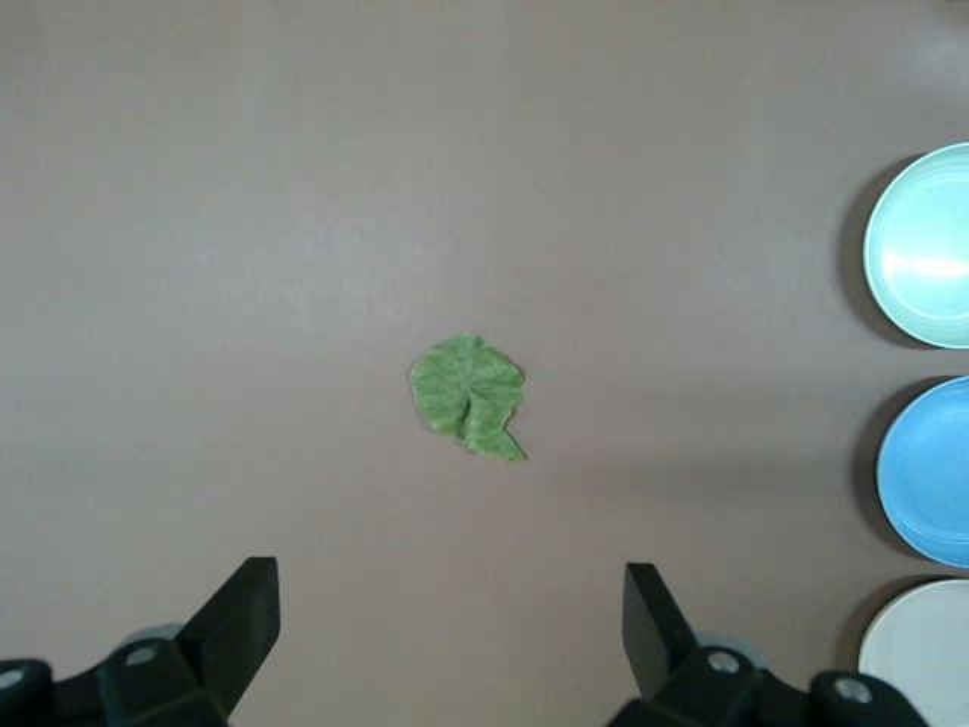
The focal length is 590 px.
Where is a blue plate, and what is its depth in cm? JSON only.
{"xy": [924, 458], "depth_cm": 59.6}
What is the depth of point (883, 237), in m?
0.578
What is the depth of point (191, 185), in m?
0.615
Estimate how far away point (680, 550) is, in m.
0.625
